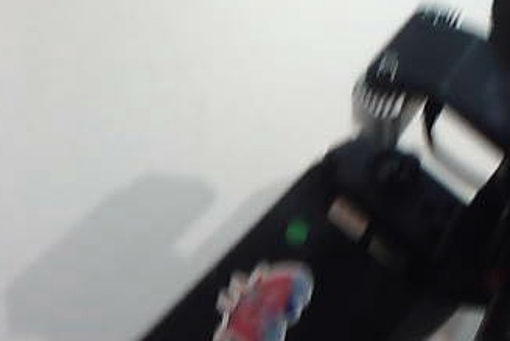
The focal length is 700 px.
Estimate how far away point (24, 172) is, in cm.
33.1
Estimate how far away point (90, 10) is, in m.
0.386
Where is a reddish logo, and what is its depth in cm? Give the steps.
Pixel: (265, 307)
Edge pixels: (218, 298), (298, 317)
Span in the image = √((298 − 218)² + (317 − 298)²) = 82 px
Physical span ≈ 3.6 cm
Depth = focal length × physical span ÷ span in the image = 700 × 3.6 ÷ 82 = 30.7 cm
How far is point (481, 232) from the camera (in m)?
0.320
